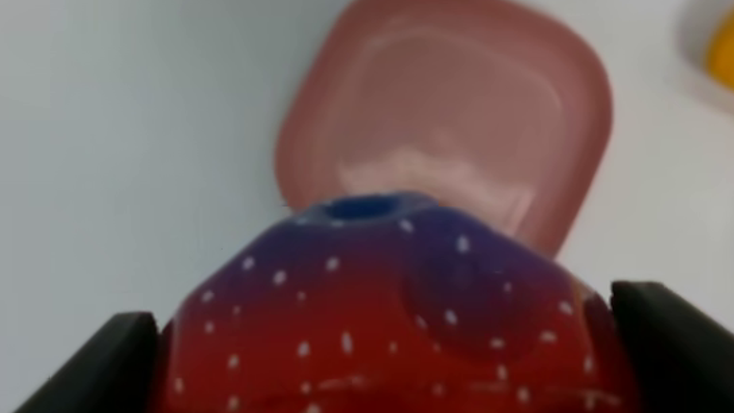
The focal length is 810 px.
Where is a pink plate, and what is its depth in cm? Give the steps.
Position in the image: (459, 89)
Edge pixels: (304, 80), (609, 137)
Size in the image = sqrt((609 - 304)^2 + (137 - 80)^2) = 310 px
True size: about 14.0 cm
Depth = focal length * true size / size in the image = 810 * 14.0 / 310 = 36.6 cm
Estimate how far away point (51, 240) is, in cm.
39.6
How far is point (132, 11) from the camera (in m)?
0.416
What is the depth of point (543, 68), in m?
0.373
